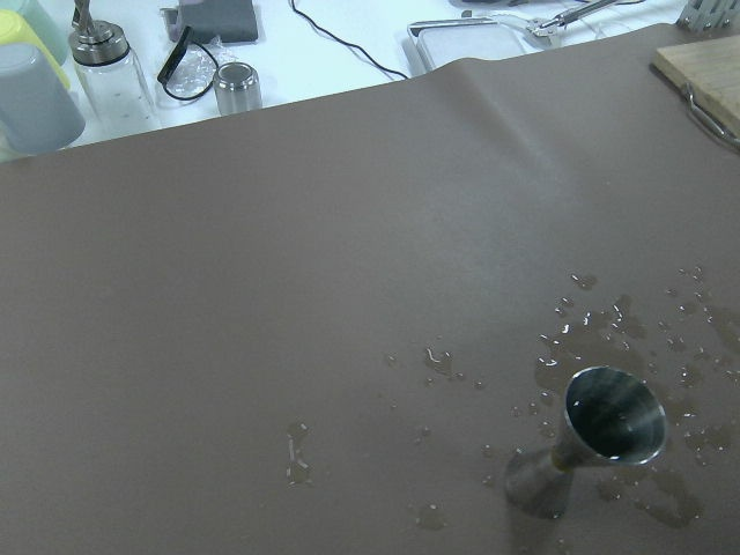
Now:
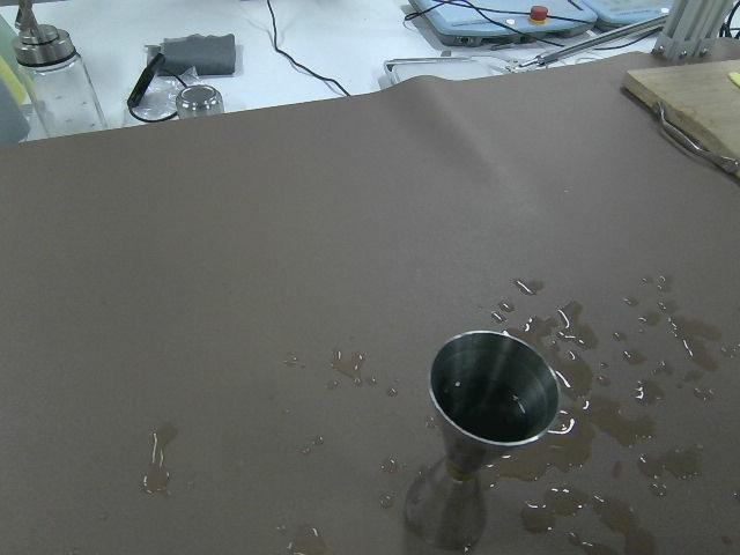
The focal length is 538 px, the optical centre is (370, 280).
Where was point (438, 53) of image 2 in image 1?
[459, 13]
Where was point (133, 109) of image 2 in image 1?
[166, 86]
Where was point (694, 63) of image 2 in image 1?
[718, 36]
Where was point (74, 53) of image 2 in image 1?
[128, 50]
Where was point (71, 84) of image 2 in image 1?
[127, 81]
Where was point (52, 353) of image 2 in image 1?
[181, 362]
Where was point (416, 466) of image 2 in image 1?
[509, 450]
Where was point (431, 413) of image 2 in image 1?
[515, 403]
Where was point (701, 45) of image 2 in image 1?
[724, 17]
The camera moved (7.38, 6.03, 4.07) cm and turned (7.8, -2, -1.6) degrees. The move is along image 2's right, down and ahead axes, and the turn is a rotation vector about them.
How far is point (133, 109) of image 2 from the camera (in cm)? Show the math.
Same point in image 1: (166, 86)
Lens distortion: small
Without the rotation = (166, 86) rotated by (-7.8, 2, 1.6) degrees = (199, 162)
Shift in x = 199 - 133 = 66 px
Pixels from centre = 199 - 370 = -171 px
Depth = (focal length * move right - pixels from centre * move ahead) / shift = (538 * 7.38 - (-171) * 4.07) / 66 = (3970.44 - (-695.97)) / 66 = 4666.41 / 66 = 70.7 cm
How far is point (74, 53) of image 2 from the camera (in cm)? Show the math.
Same point in image 1: (128, 50)
Lens distortion: small
Without the rotation = (128, 50) rotated by (-7.8, 2, 1.6) degrees = (166, 129)
Shift in x = 166 - 74 = 92 px
Pixels from centre = 166 - 370 = -204 px
Depth = (focal length * move right - pixels from centre * move ahead) / shift = (538 * 7.38 - (-204) * 4.07) / 92 = (3970.44 - (-830.28)) / 92 = 4800.72 / 92 = 52.2 cm
